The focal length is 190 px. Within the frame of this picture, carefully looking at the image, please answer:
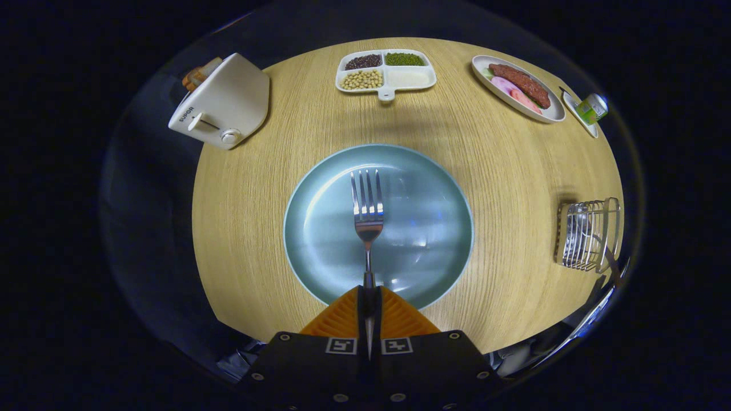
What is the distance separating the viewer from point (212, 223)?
269 mm

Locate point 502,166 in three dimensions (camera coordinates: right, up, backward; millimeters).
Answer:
(167, 67, -189)

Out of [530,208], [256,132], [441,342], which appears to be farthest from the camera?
[256,132]

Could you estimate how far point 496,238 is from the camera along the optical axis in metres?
0.186

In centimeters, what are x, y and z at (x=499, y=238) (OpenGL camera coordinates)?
(15.4, -3.5, -18.5)

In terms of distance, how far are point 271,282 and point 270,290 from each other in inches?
0.74

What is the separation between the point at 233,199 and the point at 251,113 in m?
0.167

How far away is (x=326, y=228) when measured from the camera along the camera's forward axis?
21.4 cm

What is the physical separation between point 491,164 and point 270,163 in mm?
307

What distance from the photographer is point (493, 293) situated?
181 mm

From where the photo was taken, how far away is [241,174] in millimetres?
257

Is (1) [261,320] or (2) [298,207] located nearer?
(2) [298,207]

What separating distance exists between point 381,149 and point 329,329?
18.8 cm

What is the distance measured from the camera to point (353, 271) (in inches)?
8.18

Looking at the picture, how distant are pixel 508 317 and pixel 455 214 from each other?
203 millimetres

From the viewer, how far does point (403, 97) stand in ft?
0.722

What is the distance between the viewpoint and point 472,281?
188mm

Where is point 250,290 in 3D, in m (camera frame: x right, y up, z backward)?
(-0.206, -0.153, -0.246)

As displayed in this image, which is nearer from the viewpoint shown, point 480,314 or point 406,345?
point 406,345

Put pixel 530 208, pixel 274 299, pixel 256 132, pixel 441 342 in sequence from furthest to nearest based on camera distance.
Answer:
pixel 256 132 > pixel 274 299 > pixel 530 208 > pixel 441 342

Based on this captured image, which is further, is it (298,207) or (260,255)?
(260,255)

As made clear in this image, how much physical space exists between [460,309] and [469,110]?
12.22 inches

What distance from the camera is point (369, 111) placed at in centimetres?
22.5
